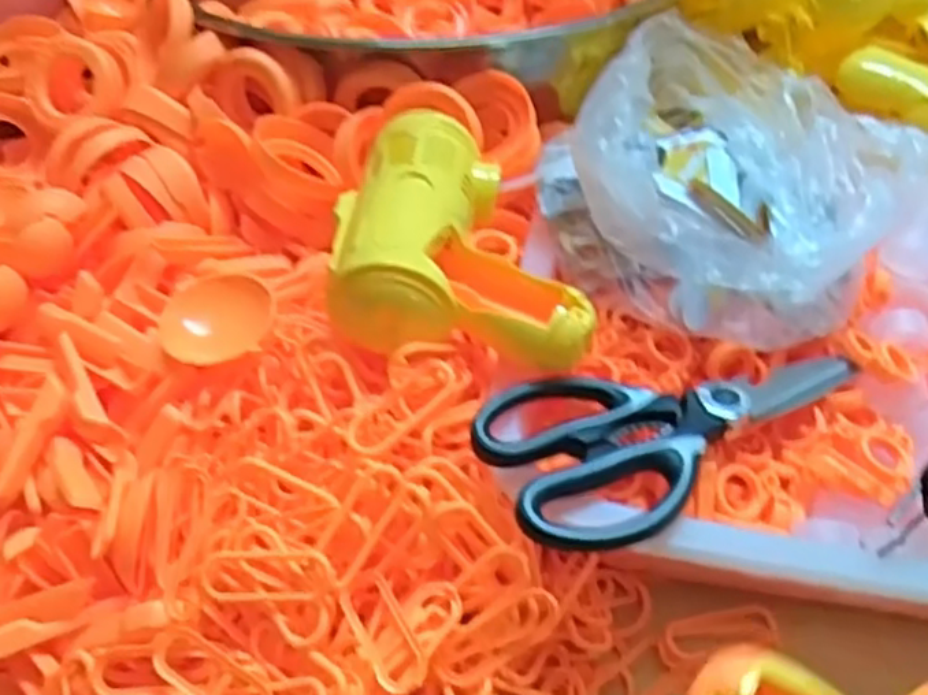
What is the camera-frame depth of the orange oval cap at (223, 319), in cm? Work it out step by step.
Opposite edges: (159, 320), (272, 319)
True size across the view ≈ 5.3 cm
Size in pixels = √((272 − 159)² + (320 − 319)²) = 113 px
Focal length ≈ 880 px
Distance = focal length × true size ÷ size in pixels = 880 × 5.3 ÷ 113 = 41.3 cm
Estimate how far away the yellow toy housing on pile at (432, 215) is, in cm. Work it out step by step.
Opposite edges: (326, 303), (591, 305)
True size across the view ≈ 12.5 cm
Size in pixels = √((591 − 326)² + (305 − 303)²) = 265 px
Distance = focal length × true size ÷ size in pixels = 880 × 12.5 ÷ 265 = 41.5 cm
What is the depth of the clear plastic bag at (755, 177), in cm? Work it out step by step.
Opposite edges: (547, 145), (855, 300)
True size across the view ≈ 17.4 cm
Size in pixels = √((855 − 547)² + (300 − 145)²) = 345 px
Distance = focal length × true size ÷ size in pixels = 880 × 17.4 ÷ 345 = 44.4 cm
